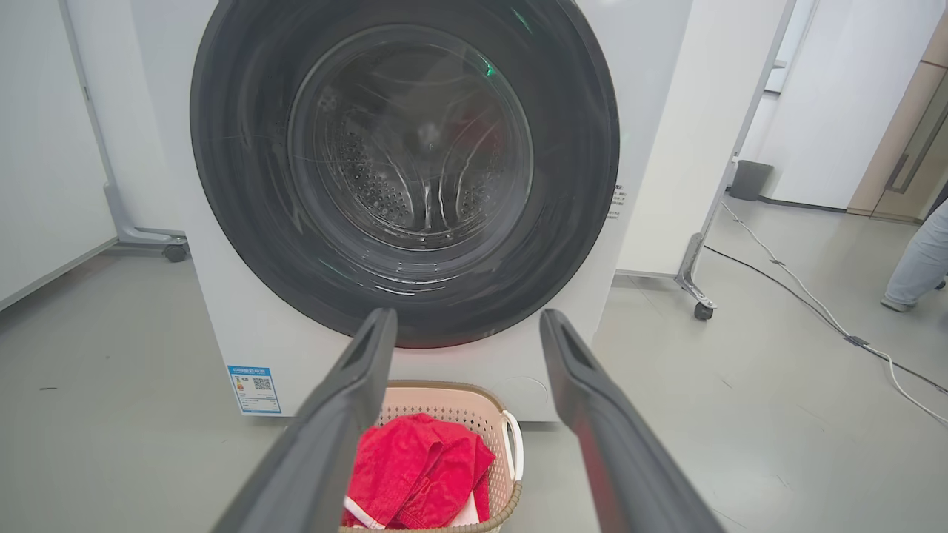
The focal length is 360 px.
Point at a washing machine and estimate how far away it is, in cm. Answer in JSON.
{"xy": [406, 138], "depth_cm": 45.7}
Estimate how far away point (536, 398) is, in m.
0.606
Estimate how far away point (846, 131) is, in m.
2.583
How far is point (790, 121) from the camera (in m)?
2.678
